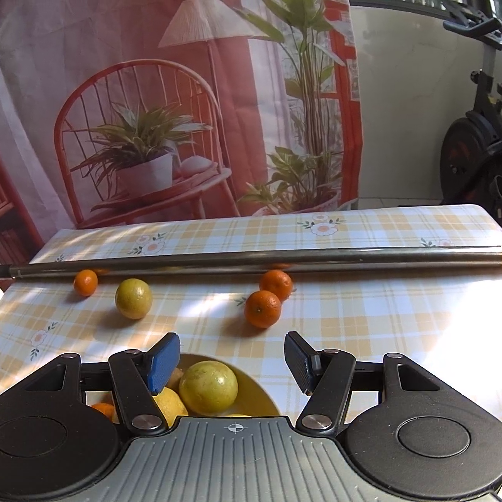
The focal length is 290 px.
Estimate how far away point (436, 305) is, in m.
0.264
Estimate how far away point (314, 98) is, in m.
0.712
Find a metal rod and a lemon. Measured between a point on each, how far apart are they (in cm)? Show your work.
Metal rod: pixel (341, 258), depth: about 32.0 cm
Lemon: pixel (133, 297), depth: about 31.7 cm
Difference in the image plane: about 24.5 cm
Depth difference = 32.0 - 31.7 = 0.3 cm
Total distance = sqrt(difference in the image plane^2 + depth difference^2) = sqrt(24.5^2 + 0.3^2) = 24.5 cm
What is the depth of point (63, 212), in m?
0.625
